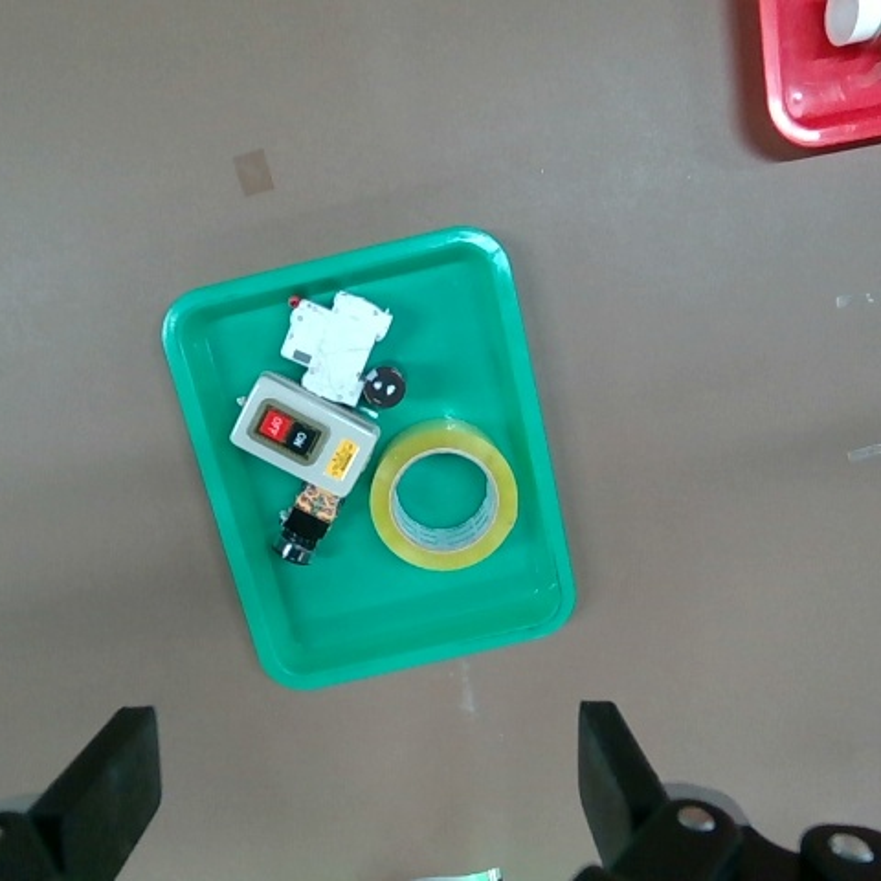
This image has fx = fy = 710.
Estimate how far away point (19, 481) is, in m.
0.58
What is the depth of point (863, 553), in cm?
60.6
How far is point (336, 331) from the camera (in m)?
0.52
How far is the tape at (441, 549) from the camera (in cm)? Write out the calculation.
True size ≈ 11.5 cm
Edge pixels: (390, 445), (495, 550)
Size in the image = √((495 − 390)² + (550 − 445)²) = 148 px
Distance = focal length × true size / size in the image = 710 × 11.5 / 148 = 55.2 cm
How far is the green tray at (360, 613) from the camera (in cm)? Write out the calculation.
True size ≈ 33.3 cm
Edge pixels: (325, 257), (420, 663)
Size in the image = √((420 − 325)² + (663 − 257)²) = 417 px
Distance = focal length × true size / size in the image = 710 × 33.3 / 417 = 56.7 cm
